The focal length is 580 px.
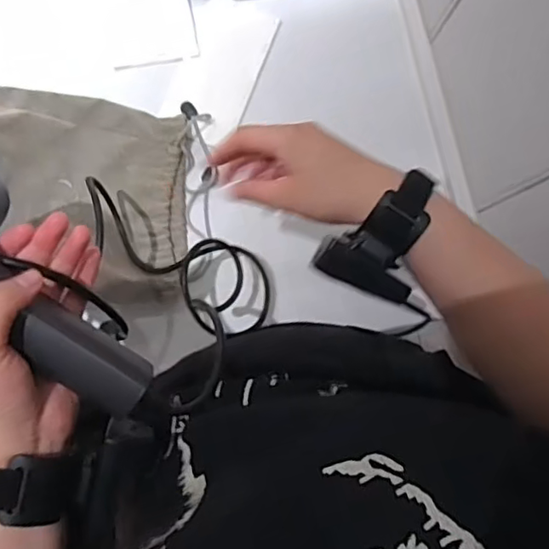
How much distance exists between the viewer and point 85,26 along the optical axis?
26.37 inches

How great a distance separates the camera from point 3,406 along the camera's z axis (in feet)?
1.05

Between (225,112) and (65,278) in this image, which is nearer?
(65,278)

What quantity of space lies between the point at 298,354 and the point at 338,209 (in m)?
0.12

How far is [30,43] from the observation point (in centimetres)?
66.0

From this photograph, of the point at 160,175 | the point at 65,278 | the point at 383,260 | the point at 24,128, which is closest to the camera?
the point at 65,278

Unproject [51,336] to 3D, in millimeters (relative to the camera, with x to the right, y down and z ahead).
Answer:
(-131, 35, 338)

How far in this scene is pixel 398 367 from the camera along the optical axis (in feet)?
1.43

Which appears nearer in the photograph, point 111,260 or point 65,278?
point 65,278

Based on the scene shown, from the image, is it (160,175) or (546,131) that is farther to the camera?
(160,175)

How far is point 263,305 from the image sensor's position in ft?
2.06

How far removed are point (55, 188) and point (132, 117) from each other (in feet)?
0.38

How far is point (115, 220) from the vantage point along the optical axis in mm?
598

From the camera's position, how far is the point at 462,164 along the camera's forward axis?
645 mm

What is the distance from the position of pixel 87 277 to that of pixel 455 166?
1.446 ft

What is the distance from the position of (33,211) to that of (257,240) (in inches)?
9.28

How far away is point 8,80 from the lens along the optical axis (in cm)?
64.5

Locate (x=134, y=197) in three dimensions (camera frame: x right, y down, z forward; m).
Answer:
(-0.157, -0.087, 0.628)

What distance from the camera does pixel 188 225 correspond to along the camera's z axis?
648 millimetres

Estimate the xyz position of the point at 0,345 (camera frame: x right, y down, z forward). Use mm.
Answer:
(-150, 37, 315)

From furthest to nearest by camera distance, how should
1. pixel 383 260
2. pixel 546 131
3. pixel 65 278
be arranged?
pixel 546 131, pixel 383 260, pixel 65 278

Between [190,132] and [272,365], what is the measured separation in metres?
0.33

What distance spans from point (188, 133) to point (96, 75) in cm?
13.1
